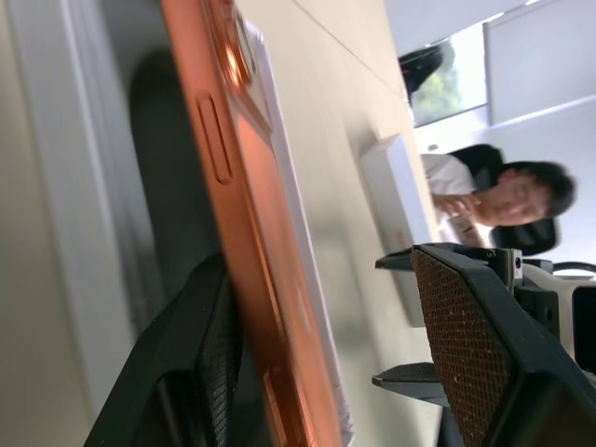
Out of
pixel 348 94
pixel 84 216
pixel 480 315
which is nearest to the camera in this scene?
pixel 480 315

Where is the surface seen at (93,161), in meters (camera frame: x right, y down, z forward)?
(-0.055, -0.017, 0.096)

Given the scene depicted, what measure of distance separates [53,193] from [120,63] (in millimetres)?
48

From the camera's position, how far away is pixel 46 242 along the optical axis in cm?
8.4

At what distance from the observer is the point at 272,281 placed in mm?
75

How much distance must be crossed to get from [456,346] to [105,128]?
0.104m

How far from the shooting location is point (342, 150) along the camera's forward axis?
0.978ft

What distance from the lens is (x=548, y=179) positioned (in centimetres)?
99.7

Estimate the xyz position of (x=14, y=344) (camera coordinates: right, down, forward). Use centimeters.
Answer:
(-6.0, 2.5, 7.6)

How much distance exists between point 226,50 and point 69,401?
3.39 inches

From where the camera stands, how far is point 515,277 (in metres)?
0.209

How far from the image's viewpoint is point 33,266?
0.082m

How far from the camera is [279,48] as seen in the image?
22.8 cm

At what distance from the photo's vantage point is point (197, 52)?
0.235 ft

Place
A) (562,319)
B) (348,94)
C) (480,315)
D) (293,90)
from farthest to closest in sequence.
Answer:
(348,94)
(293,90)
(562,319)
(480,315)

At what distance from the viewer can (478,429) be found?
6.6 cm

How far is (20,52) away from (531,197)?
3.786 ft

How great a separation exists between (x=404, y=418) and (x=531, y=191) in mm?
933

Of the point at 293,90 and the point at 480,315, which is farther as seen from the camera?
the point at 293,90

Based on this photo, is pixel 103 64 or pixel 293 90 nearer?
pixel 103 64

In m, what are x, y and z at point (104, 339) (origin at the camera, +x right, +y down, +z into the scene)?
(-0.048, 0.028, 0.089)

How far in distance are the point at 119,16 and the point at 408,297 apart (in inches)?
13.09

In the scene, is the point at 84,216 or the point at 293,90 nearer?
the point at 84,216
